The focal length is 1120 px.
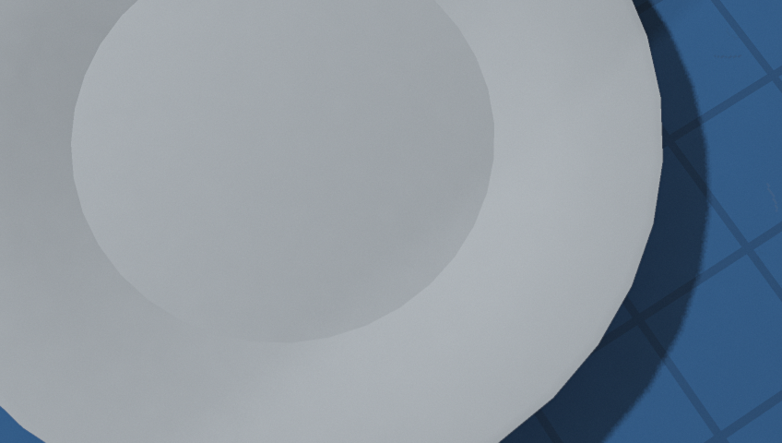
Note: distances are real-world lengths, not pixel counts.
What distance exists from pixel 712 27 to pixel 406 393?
0.163m

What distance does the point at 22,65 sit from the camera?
361mm

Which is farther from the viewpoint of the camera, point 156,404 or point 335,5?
point 335,5

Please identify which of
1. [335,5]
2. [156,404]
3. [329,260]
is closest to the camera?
[156,404]

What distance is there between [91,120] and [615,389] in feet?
0.613

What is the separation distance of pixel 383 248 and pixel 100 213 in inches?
3.54

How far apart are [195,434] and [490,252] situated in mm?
105

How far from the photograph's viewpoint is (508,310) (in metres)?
0.341

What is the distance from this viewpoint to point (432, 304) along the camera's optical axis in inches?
13.67

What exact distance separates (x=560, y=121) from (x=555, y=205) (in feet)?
0.092

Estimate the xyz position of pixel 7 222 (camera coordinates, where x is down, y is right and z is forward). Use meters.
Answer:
(0.000, -0.118, 0.346)

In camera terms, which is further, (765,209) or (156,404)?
(765,209)

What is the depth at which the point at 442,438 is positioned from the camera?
324 mm

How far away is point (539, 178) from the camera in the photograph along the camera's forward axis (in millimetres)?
355

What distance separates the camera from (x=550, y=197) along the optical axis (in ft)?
1.154

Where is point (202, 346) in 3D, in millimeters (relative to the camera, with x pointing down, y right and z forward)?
(38, -57, 343)

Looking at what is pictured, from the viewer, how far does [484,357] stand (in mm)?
335

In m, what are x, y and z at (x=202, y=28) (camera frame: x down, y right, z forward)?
(-0.064, -0.062, 0.372)

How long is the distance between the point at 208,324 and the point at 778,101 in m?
0.200

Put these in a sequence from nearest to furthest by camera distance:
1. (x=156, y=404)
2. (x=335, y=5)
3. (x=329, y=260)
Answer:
(x=156, y=404)
(x=329, y=260)
(x=335, y=5)

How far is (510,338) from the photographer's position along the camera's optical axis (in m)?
0.336

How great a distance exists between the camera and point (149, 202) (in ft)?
1.168
